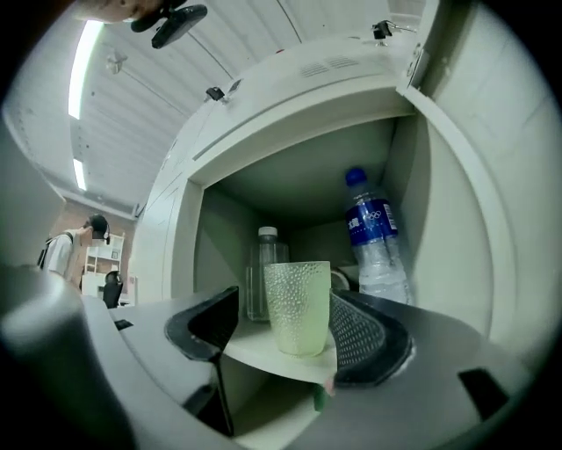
Q1. Taking depth into account, what's the distance between the surface at (319, 196) and the surface at (284, 189) in cm? Format: JSON
A1. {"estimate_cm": 7.2}

Q2. Depth to the surface at (264, 177), please. (Unit: cm) Format: JSON
A2. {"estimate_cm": 21.3}

Q3. Of the two, the surface at (284, 189) and the surface at (247, 204), which one is farther back? Format: JSON
A3. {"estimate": "surface at (247, 204)"}

Q4. camera to the surface at (341, 139) distance pls
(Unit: cm) Format: JSON
A4. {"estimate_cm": 14.0}

Q5. Depth of the surface at (319, 196) from the viewer in cm? Format: JSON
A5. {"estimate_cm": 25.9}

Q6. Distance of the surface at (397, 268) from the lens in cm? Format: JSON
A6. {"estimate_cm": 12.3}

Q7. Find the distance between the surface at (193, 146) and the camera. (Unit: cm) Format: JSON
A7. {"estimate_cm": 18.8}

